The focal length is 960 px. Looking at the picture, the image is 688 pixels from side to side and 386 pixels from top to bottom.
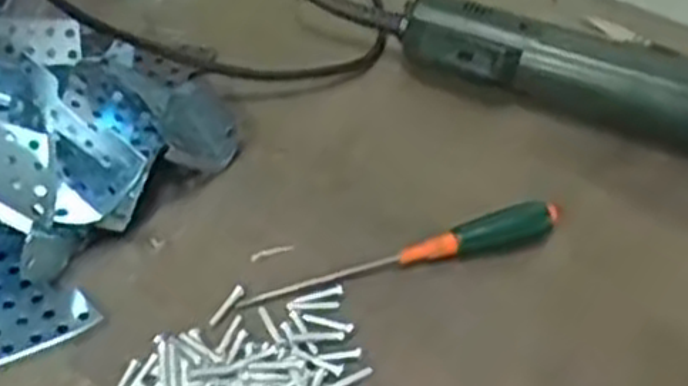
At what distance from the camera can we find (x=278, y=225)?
1.442ft

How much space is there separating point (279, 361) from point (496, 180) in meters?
0.15

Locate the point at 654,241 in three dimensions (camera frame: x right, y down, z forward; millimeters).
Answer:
(143, 22, 439)

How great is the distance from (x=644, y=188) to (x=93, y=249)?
26.3 cm

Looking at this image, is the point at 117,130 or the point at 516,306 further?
the point at 117,130

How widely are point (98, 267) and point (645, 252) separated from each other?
0.24 metres

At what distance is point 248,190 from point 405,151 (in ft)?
0.27

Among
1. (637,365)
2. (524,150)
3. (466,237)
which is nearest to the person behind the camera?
(637,365)

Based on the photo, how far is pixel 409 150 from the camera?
0.48 m

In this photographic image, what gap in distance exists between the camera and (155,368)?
1.232 ft

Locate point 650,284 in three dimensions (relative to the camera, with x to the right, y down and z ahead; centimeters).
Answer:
(13.5, 4.0, 41.9)

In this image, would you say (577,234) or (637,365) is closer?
(637,365)

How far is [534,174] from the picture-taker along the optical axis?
466mm

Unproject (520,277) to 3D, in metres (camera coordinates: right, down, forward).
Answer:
(0.078, 0.037, 0.421)

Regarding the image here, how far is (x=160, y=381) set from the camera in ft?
1.22

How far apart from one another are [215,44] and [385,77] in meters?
0.10

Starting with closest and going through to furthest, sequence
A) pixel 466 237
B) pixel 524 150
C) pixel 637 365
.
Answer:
pixel 637 365, pixel 466 237, pixel 524 150

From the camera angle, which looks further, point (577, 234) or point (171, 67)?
point (171, 67)

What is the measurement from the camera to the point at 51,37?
48.4cm

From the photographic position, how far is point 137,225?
0.43 metres

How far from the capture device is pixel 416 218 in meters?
0.45

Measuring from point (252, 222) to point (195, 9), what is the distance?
163 mm

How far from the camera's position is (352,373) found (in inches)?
15.07
